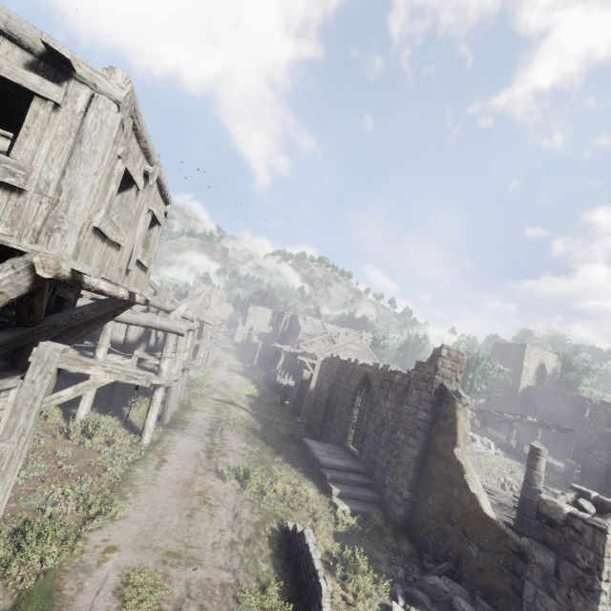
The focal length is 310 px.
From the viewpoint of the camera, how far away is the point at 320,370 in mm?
22562

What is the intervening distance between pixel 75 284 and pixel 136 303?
3626mm

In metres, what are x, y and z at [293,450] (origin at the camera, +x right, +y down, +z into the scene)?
(-0.61, 7.45, 15.73)

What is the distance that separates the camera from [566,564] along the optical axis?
648 cm

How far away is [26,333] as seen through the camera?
570 centimetres

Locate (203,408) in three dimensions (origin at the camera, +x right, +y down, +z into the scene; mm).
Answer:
(-6048, 6105, 18172)

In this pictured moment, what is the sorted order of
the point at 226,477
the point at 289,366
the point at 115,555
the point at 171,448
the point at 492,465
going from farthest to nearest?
the point at 289,366, the point at 492,465, the point at 171,448, the point at 226,477, the point at 115,555

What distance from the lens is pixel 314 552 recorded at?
7305mm

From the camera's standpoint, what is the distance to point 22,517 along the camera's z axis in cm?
697

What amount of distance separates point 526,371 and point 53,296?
138 ft

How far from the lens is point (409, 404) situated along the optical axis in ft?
41.1

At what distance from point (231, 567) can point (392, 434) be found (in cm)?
831

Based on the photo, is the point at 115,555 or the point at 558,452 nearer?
the point at 115,555

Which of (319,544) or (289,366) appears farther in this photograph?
(289,366)

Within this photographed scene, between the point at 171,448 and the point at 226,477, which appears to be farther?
the point at 171,448

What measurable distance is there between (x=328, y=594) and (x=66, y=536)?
591cm

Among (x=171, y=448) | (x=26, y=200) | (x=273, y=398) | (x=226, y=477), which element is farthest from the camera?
(x=273, y=398)

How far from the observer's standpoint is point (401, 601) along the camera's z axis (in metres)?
7.71

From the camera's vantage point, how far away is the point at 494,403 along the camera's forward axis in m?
36.2

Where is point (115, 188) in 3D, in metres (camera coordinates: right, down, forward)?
(-3.18, -1.95, 5.09)

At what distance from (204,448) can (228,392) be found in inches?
486

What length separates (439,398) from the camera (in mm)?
11562

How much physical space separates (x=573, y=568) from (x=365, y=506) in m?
6.86
